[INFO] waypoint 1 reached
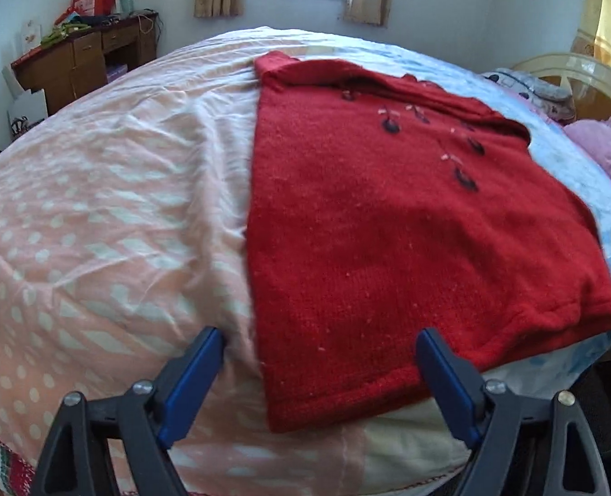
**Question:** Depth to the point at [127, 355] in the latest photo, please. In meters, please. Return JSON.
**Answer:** {"answer_m": 0.093}

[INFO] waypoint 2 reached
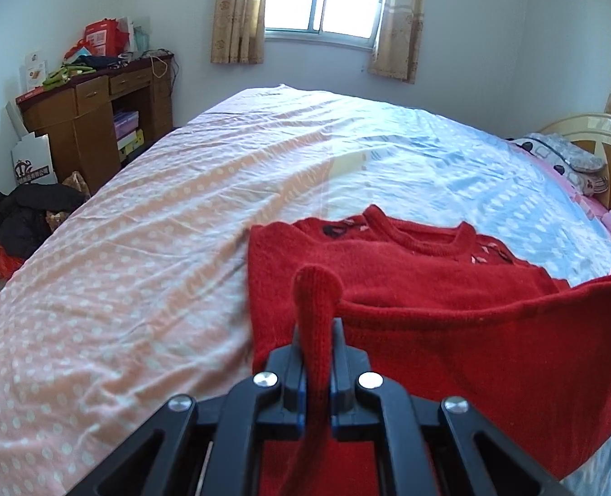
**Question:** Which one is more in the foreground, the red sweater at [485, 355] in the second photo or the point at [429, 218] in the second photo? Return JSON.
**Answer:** {"answer": "red sweater at [485, 355] in the second photo"}

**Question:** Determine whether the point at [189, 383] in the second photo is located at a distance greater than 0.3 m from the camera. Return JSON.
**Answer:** {"answer": false}

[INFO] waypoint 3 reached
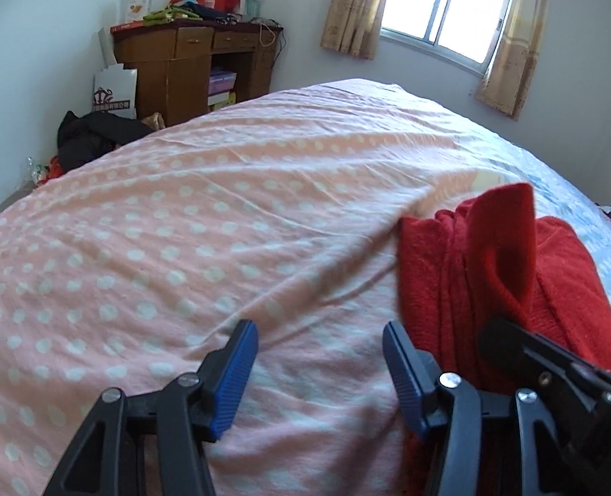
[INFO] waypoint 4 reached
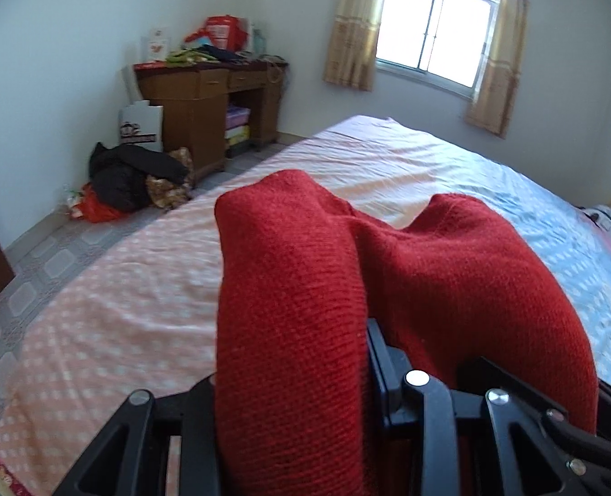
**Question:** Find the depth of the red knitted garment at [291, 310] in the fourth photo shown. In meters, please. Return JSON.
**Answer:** {"answer_m": 0.079}

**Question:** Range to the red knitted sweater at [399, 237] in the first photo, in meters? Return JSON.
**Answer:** {"answer_m": 0.141}

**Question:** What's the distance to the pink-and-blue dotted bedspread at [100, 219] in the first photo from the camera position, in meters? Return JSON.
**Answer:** {"answer_m": 0.123}

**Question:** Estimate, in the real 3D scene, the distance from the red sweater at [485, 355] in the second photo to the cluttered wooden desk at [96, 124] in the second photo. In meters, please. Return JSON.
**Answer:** {"answer_m": 1.764}

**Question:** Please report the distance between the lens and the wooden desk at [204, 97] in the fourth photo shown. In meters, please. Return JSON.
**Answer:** {"answer_m": 1.376}

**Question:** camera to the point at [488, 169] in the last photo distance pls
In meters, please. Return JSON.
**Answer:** {"answer_m": 0.995}

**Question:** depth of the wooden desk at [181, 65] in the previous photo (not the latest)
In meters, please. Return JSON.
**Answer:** {"answer_m": 1.101}

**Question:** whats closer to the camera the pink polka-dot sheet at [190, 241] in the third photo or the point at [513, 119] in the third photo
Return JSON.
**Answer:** {"answer": "pink polka-dot sheet at [190, 241] in the third photo"}

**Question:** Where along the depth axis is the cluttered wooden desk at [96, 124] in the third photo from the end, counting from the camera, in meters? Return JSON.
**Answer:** {"answer_m": 1.094}

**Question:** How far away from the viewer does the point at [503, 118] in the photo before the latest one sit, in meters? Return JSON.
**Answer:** {"answer_m": 1.483}

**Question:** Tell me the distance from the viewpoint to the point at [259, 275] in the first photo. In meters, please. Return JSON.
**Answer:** {"answer_m": 0.120}

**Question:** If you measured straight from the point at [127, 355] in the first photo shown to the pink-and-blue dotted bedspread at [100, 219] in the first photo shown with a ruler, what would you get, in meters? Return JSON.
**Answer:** {"answer_m": 0.078}

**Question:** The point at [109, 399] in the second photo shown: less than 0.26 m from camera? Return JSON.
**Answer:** {"answer": true}

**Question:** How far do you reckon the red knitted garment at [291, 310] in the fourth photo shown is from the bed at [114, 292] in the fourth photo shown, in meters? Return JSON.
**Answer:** {"answer_m": 0.251}

